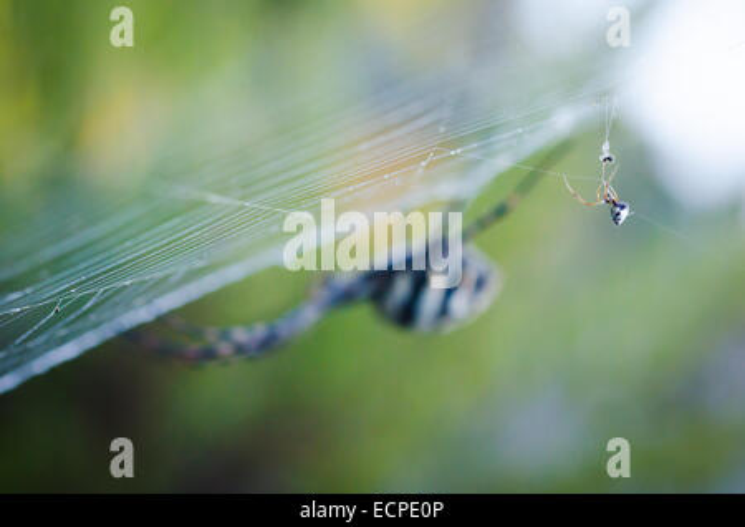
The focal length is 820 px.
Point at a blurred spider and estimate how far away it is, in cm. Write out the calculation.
Location: (365, 287)
Endpoints: (146, 347), (567, 148)
Apparent span = √((567 - 146)² + (347 - 148)²) = 466 px
Actual span ≈ 6.0 cm
Distance = focal length · actual span / apparent span = 820 · 6.0 / 466 = 10.6 cm
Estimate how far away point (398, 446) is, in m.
0.154
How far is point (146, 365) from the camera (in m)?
0.128
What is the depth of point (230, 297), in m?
0.128
